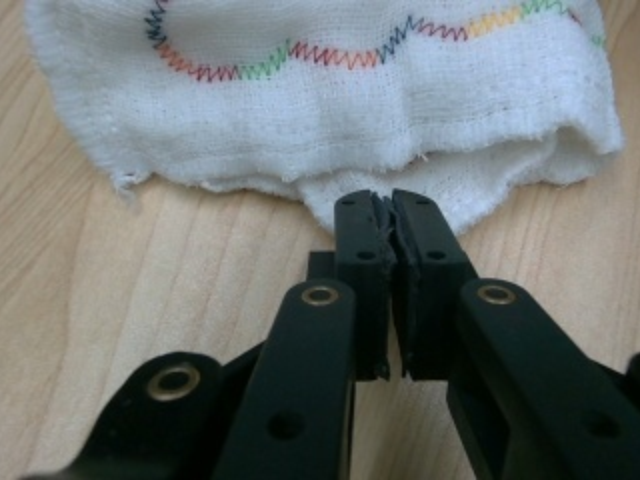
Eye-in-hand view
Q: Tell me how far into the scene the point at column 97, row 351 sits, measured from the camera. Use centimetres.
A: The camera is 10.9 cm from the point at column 97, row 351.
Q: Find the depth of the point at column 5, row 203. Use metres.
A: Close to 0.129 m.
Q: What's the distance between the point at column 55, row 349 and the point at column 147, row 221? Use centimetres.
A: About 3.8 cm.
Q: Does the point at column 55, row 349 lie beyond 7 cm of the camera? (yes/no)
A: Yes.
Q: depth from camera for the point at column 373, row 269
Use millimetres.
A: Depth: 76 mm.
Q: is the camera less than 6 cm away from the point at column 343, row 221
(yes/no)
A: No.
